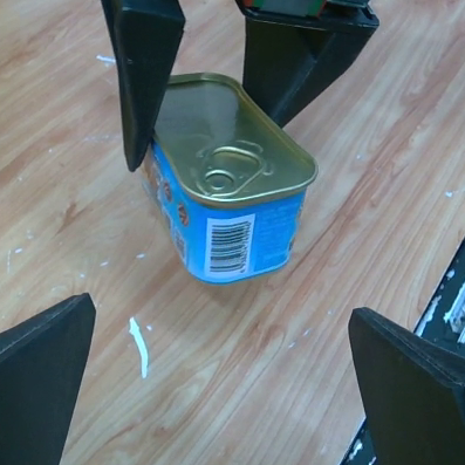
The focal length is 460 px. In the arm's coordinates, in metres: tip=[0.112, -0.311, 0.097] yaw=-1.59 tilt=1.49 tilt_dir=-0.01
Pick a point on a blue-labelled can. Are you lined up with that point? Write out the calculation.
Blue-labelled can: pixel (228, 176)
Where the gripper would land if lowered straight down: (233, 398)
Gap right in the picture ≈ 0.002 m
Gap up in the picture ≈ 0.051 m
Picture right, in the arm's axes = (cos(yaw), sin(yaw)) = (cos(-1.59), sin(-1.59)) = (-0.019, -1.000)
Picture up, in the arm's axes = (-sin(yaw), cos(yaw)) = (1.000, -0.019)
Move = gap right × picture right + gap up × picture up = 0.002 × (-0.019, -1.000) + 0.051 × (1.000, -0.019) = (0.051, -0.003) m
Goal = tip + move = (0.112, -0.311) + (0.051, -0.003) = (0.163, -0.314) m
Distance to move = √(0.051² + (-0.003)²) = 0.051 m
Lined up (within 0.02 m)? 0.051 ≥ 0.02, so no
